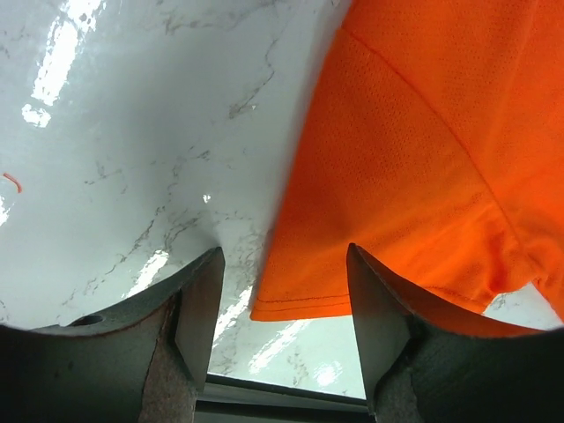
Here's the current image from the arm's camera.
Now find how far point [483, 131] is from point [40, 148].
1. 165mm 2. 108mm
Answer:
1
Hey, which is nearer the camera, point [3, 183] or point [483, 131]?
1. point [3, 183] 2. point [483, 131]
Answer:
1
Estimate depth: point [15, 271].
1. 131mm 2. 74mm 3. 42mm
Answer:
1
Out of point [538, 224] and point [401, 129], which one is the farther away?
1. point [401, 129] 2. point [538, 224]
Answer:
2
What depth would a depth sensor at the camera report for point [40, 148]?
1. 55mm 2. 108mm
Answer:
2
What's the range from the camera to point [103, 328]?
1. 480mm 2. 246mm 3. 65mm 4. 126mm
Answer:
3
